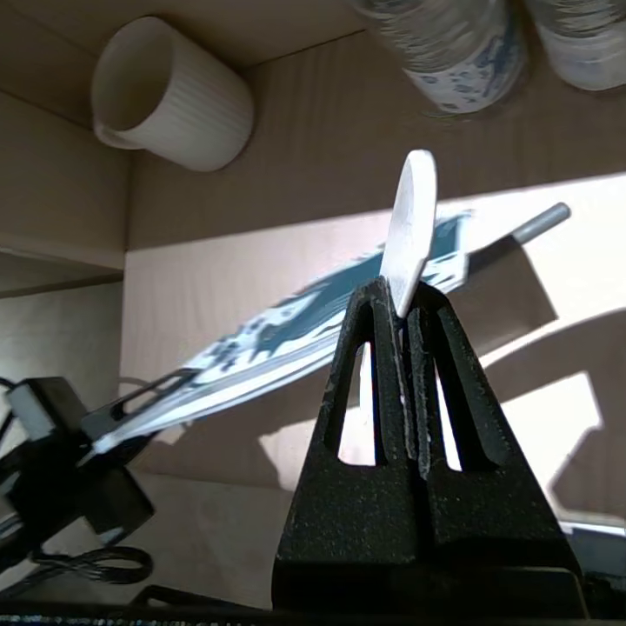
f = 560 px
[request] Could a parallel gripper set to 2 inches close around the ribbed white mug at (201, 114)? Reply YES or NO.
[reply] NO.
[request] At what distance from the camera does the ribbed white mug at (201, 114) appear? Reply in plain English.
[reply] The ribbed white mug at (201, 114) has a depth from the camera of 17.9 inches.
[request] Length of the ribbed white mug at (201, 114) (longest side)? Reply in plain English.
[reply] The length of the ribbed white mug at (201, 114) is about 5.4 inches.
